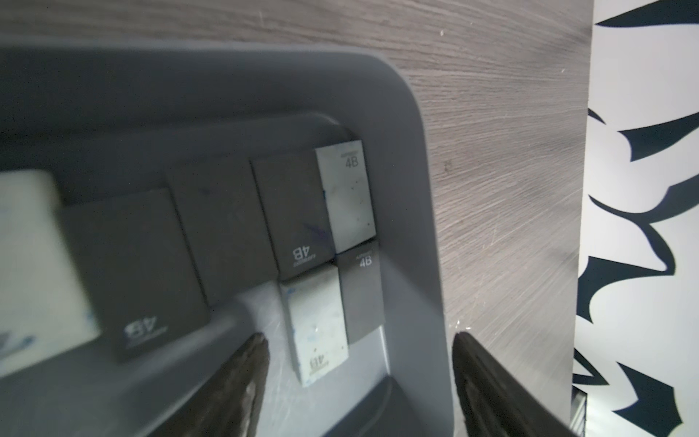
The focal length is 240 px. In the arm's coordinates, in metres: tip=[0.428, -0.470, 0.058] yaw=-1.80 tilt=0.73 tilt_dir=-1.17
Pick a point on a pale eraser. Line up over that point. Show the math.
Pale eraser: pixel (318, 332)
Going straight down, the gripper lands at: (335, 330)
Error right in the picture ≈ -0.008 m
Error up in the picture ≈ 0.001 m
Picture right, in the arm's axes = (cos(yaw), sin(yaw)) = (cos(-1.80), sin(-1.80)) = (-0.227, -0.974)
Picture up, in the arm's axes = (-sin(yaw), cos(yaw)) = (0.974, -0.227)
Move = error right × picture right + error up × picture up = -0.008 × (-0.227, -0.974) + 0.001 × (0.974, -0.227) = (0.003, 0.008) m
Target = tip + move = (0.428, -0.470) + (0.003, 0.008) = (0.431, -0.462) m
Length of the move = √(0.003² + 0.008²) = 0.009 m
Lined up already (within 0.02 m)? 0.009 < 0.02, so yes
